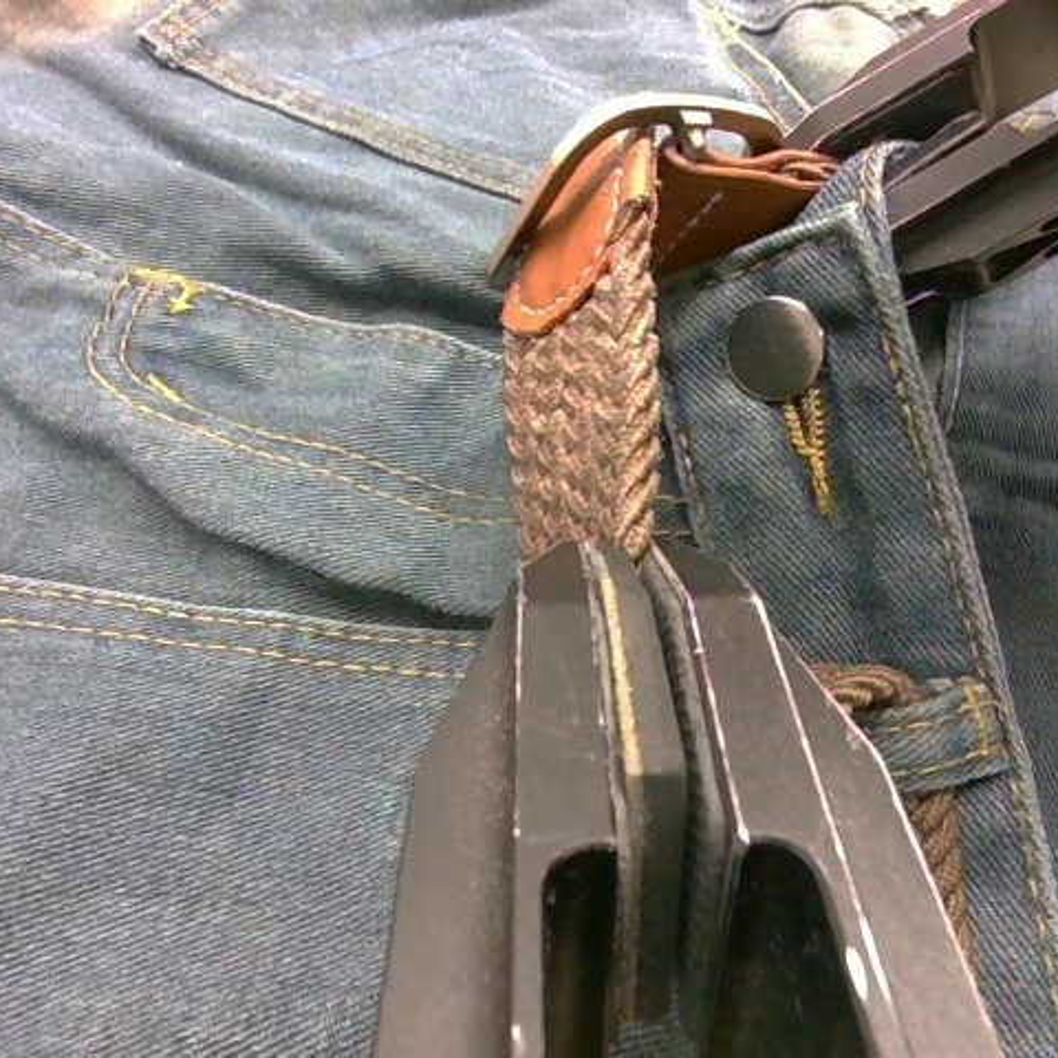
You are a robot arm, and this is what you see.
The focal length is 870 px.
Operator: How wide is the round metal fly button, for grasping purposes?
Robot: 1.4 centimetres or so.
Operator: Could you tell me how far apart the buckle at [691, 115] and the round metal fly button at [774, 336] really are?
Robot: I get 3.3 centimetres.
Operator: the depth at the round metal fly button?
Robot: Looks like 12.6 centimetres.
